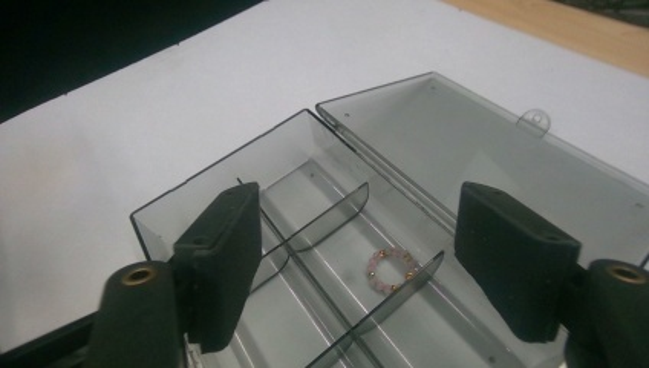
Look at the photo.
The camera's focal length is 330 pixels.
Can you see the box?
=> Yes
Say whether the surface at (478, 42) sits closer to the lens than the surface at (187, 243) does.
=> No
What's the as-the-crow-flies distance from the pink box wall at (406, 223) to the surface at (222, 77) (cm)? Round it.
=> Not in frame
